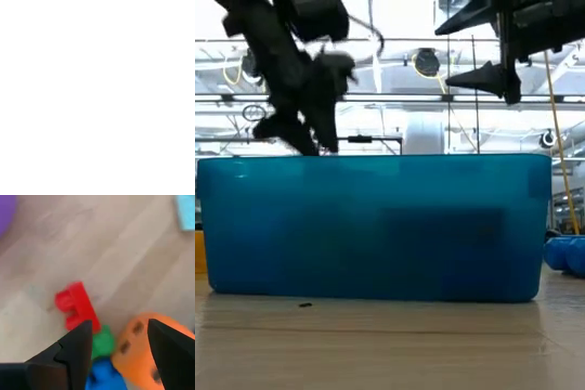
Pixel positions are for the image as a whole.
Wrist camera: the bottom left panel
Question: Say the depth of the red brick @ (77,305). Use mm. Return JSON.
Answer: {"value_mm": 201}

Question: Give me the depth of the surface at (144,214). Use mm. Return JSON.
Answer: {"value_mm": 266}

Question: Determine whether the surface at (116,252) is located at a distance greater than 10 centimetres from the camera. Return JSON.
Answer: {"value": true}

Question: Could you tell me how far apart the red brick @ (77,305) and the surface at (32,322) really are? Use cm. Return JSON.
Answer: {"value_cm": 6.2}

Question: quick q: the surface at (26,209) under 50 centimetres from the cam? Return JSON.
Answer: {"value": true}

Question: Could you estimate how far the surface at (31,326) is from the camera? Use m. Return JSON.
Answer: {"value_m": 0.214}

